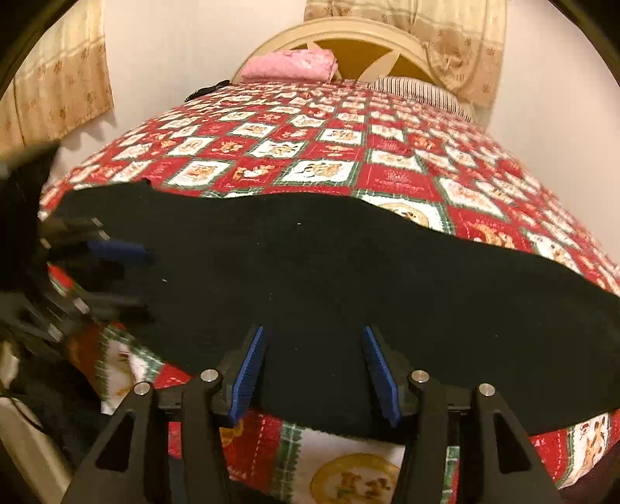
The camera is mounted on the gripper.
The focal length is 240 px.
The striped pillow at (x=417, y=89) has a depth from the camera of 1060 mm.
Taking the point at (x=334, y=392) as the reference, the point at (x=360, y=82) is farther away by 1187 mm.
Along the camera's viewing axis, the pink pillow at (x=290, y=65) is 1060 mm out.
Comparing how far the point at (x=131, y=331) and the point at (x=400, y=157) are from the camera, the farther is the point at (x=400, y=157).
